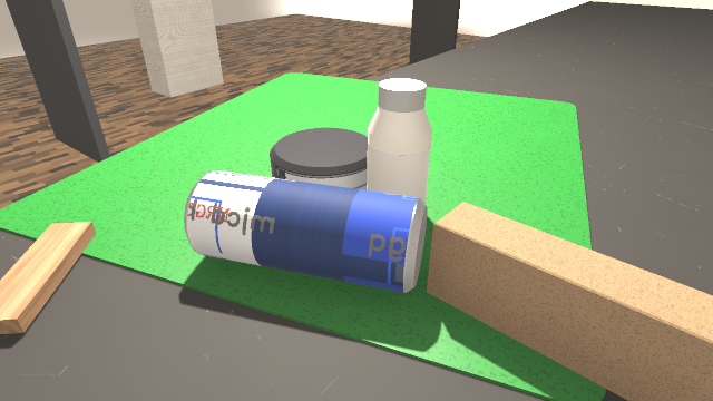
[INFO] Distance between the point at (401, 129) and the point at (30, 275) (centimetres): 22.9 cm
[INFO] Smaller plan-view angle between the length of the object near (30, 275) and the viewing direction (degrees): 6 degrees
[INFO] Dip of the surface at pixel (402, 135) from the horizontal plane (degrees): 67 degrees
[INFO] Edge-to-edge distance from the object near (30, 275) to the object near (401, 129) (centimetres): 18.6 cm
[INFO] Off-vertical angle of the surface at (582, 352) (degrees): 0 degrees
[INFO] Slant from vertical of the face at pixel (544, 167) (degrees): 90 degrees
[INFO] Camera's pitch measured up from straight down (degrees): 60 degrees
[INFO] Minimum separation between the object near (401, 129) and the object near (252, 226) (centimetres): 2.4 cm
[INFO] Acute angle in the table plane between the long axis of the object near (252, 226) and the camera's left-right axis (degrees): 15 degrees
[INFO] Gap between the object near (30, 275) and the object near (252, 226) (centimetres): 7.5 cm
